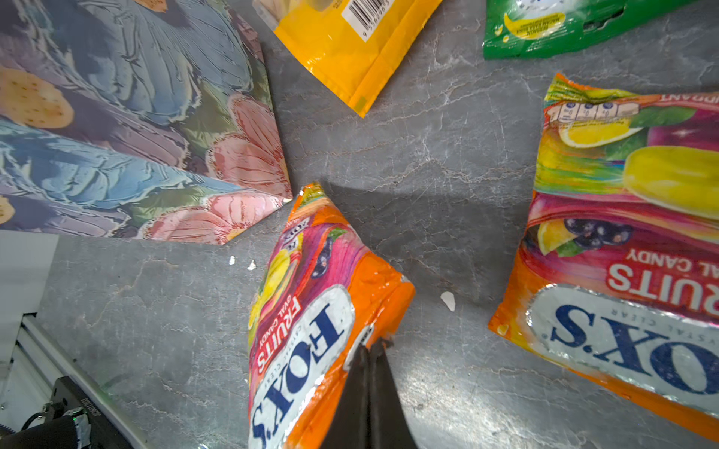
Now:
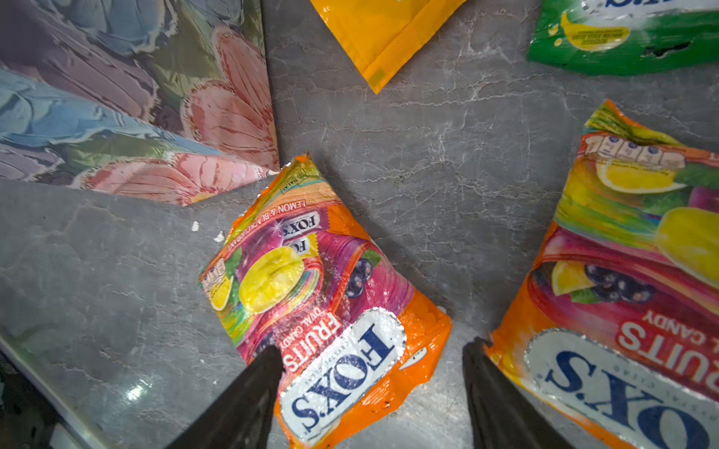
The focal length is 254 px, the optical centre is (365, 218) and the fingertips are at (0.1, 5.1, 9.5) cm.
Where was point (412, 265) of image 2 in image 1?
[416, 258]
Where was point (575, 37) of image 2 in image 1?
[519, 31]
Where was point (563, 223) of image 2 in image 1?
[539, 189]
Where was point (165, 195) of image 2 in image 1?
[206, 236]
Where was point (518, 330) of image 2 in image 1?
[517, 296]
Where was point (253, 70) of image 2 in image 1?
[263, 121]
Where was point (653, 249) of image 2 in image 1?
[623, 191]
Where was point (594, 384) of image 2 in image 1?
[597, 333]
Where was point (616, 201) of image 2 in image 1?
[581, 157]
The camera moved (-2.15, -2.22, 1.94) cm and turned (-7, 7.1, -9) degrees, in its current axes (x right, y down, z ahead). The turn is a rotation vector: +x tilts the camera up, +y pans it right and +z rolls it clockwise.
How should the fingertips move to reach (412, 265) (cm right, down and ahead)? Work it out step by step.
In image 1: (416, 258)
Lens distortion: small
With the camera's turn undone = (416, 258) rotated by (7, -7.1, 9) degrees = (379, 231)
Parallax in y = 231 - 265 = -34 px
Pixels from centre = 231 - 218 = 13 px
Depth = (focal length * move down - pixels from centre * move ahead) / parallax = (254 * (-2.22) - 13 * 1.94) / (-34) = (-563.88 - 25.22) / (-34) = -589.1 / (-34) = 17.3 cm
Right of the camera: about 3.2 cm
Down from the camera: about 3.0 cm
Offset = (right, down, depth) - fingertips = (3.2, 3.0, 17.3) - (0.1, 5.1, 9.5) = (3.1, -2.1, 7.8) cm
Between the fingers? no
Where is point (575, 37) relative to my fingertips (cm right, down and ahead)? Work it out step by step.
In image 1: (519, 31)
Lens distortion: small
With the camera's turn undone = (519, 31) rotated by (7, -7.1, 9) degrees = (520, 21)
Parallax in x = 520 - 575 = -55 px
Pixels from centre = 520 - 365 = 155 px
Depth = (focal length * move right - pixels from centre * move ahead) / parallax = (254 * (-2.15) - 155 * 1.94) / (-55) = (-546.1 - 300.7) / (-55) = -846.8 / (-55) = 15.4 cm
Right of the camera: about 12.8 cm
Down from the camera: about -10.2 cm
Offset = (right, down, depth) - fingertips = (12.8, -10.2, 15.4) - (0.1, 5.1, 9.5) = (12.7, -15.3, 5.9) cm
Between the fingers? no
